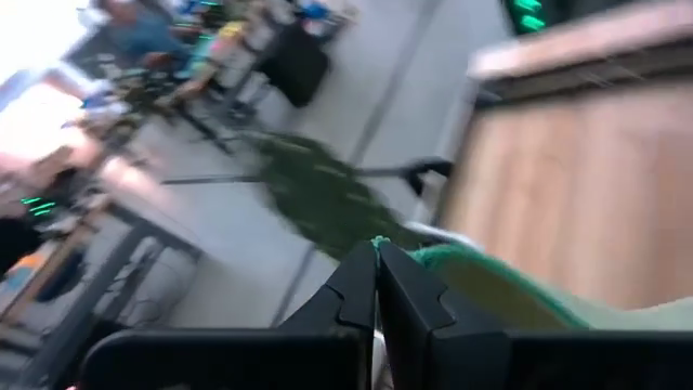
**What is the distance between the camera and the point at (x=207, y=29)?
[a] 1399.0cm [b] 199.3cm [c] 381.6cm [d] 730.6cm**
[c]

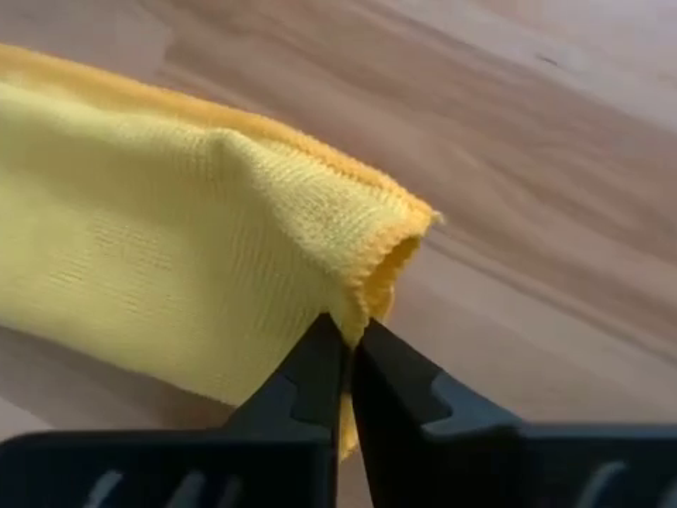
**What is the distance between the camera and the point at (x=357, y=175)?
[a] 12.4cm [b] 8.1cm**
[a]

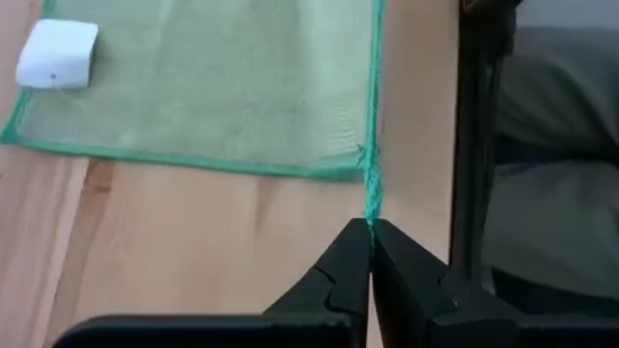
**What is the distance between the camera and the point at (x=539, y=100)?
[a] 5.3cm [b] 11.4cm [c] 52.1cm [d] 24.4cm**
[c]

